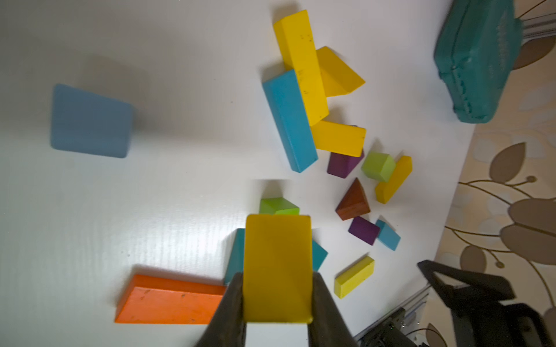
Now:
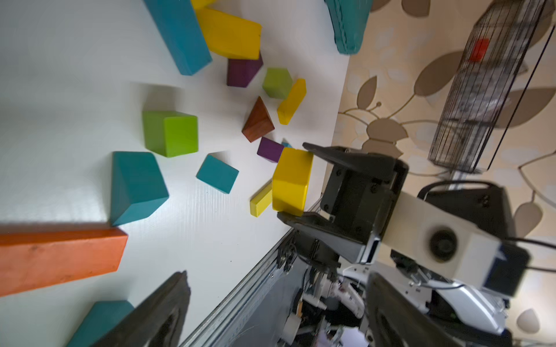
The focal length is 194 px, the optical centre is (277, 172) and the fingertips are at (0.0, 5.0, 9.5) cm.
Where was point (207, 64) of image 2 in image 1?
[314, 161]
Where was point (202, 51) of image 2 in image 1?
[311, 153]
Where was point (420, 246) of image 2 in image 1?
out of view
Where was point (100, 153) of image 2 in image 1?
[228, 230]
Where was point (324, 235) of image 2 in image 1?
out of view
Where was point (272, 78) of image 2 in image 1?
[372, 163]
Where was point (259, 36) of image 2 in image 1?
[363, 138]
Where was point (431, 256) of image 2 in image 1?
out of view
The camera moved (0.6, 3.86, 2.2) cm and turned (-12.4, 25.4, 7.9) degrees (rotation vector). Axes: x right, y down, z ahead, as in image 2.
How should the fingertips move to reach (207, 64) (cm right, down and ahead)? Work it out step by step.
Same point in image 1: (314, 161)
Lens distortion: small, but non-square pixels can throw off triangulation
Depth by eye ≈ 17.8 cm
Right of the camera ≈ -6.4 cm
Down from the camera ≈ -9.3 cm
Offset = (right, down, depth) - fingertips = (-6.4, -9.3, 17.8) - (0.0, 5.0, 9.5) = (-6.4, -14.3, 8.3) cm
Is that point where the fingertips would close? no
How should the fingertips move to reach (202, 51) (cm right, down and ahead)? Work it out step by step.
Same point in image 1: (311, 153)
Lens distortion: small, but non-square pixels can throw off triangulation
Depth by eye ≈ 17.1 cm
Right of the camera ≈ -6.6 cm
Down from the camera ≈ -10.0 cm
Offset = (right, down, depth) - fingertips = (-6.6, -10.0, 17.1) - (0.0, 5.0, 9.5) = (-6.6, -15.0, 7.6) cm
Is that point where the fingertips would close? no
